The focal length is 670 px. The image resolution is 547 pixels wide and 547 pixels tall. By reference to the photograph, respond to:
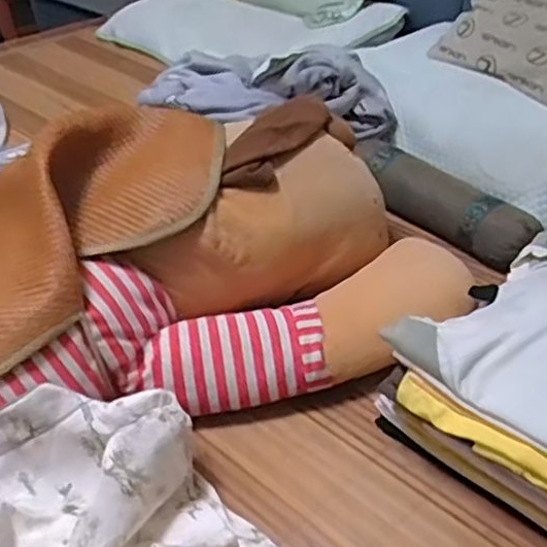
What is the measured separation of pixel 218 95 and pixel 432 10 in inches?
29.77

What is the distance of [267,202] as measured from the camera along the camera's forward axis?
759 millimetres

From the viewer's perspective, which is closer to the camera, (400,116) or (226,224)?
(226,224)

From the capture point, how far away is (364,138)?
112.1 centimetres

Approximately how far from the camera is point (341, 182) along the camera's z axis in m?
0.831

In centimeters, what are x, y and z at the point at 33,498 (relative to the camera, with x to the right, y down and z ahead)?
(-20.3, 19.3, 59.4)

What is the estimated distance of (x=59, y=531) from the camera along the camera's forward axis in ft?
1.838

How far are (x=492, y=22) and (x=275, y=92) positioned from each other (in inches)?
17.54

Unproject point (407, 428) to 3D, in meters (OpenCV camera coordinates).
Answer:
(0.128, 0.148, 0.622)

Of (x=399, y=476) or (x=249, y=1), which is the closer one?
(x=399, y=476)

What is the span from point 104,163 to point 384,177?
0.423 meters

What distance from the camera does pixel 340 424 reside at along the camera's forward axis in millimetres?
669

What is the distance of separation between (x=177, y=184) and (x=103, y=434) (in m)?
0.276

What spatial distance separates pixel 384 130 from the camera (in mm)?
1146

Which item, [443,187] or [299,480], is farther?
[443,187]

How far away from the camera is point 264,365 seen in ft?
2.220

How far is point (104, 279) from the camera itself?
2.273 ft

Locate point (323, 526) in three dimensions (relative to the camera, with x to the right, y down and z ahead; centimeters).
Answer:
(4.3, 22.0, 56.6)

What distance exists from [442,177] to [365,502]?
1.714 feet

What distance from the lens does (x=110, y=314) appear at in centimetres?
67.7

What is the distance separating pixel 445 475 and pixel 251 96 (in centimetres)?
72.4

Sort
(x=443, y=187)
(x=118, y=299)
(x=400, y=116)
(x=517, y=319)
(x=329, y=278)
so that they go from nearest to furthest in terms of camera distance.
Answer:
(x=517, y=319), (x=118, y=299), (x=329, y=278), (x=443, y=187), (x=400, y=116)

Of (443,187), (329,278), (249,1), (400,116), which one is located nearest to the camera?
(329,278)
